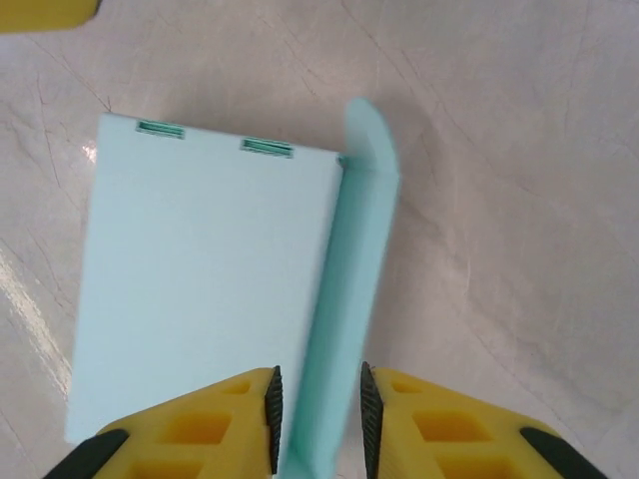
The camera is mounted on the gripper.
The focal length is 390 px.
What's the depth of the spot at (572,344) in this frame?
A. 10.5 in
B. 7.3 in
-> B. 7.3 in
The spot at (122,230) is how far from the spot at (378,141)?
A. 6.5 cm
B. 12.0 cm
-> B. 12.0 cm
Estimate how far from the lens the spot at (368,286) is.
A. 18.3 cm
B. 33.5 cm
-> A. 18.3 cm
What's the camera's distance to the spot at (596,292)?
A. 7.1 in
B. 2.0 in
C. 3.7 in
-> A. 7.1 in
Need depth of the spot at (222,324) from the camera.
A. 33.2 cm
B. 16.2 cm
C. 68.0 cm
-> B. 16.2 cm
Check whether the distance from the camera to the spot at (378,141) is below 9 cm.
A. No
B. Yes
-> A. No
